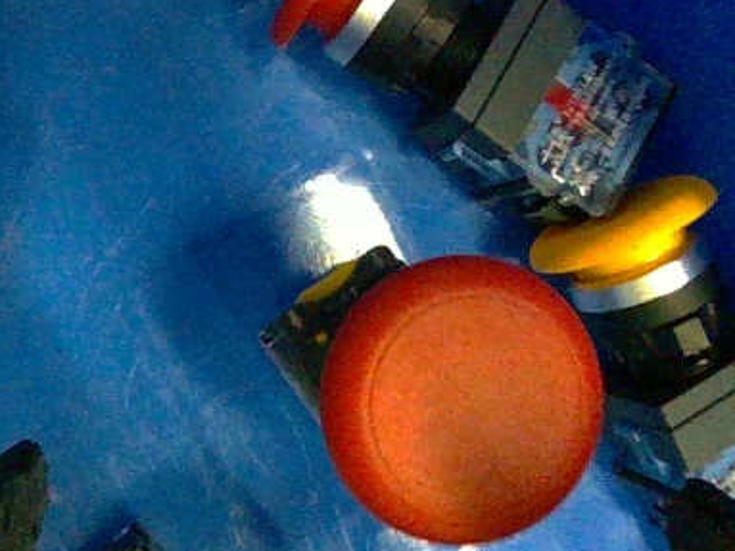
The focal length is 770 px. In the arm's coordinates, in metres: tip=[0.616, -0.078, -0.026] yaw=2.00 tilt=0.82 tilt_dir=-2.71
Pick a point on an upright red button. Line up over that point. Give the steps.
Upright red button: pixel (463, 396)
Spot straight below the gripper: (355, 476)
Offset right in the picture ≈ 0.011 m
Offset up in the picture ≈ 0.008 m
Picture right, in the arm's axes = (cos(yaw), sin(yaw)) = (cos(2.00), sin(2.00)) = (-0.416, 0.909)
Picture up, in the arm's axes = (-sin(yaw), cos(yaw)) = (-0.909, -0.416)
Move = offset right × picture right + offset up × picture up = 0.011 × (-0.416, 0.909) + 0.008 × (-0.909, -0.416) = (-0.012, 0.007) m
New position = tip + move = (0.616, -0.078) + (-0.012, 0.007) = (0.604, -0.071) m
Distance to move = √((-0.012)² + 0.007²) = 0.014 m
Lined up already (within 0.02 m)? 0.014 < 0.02, so yes
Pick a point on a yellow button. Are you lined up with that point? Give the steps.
Yellow button: pixel (626, 227)
Spot straight below the gripper: (355, 476)
Offset right in the picture ≈ 0.054 m
Offset up in the picture ≈ 0.049 m
Picture right, in the arm's axes = (cos(yaw), sin(yaw)) = (cos(2.00), sin(2.00)) = (-0.416, 0.909)
Picture up, in the arm's axes = (-sin(yaw), cos(yaw)) = (-0.909, -0.416)
Move = offset right × picture right + offset up × picture up = 0.054 × (-0.416, 0.909) + 0.049 × (-0.909, -0.416) = (-0.067, 0.029) m
New position = tip + move = (0.616, -0.078) + (-0.067, 0.029) = (0.549, -0.049) m
Distance to move = √((-0.067)² + 0.029²) = 0.073 m
Lined up (within 0.02 m)? 0.073 ≥ 0.02, so no
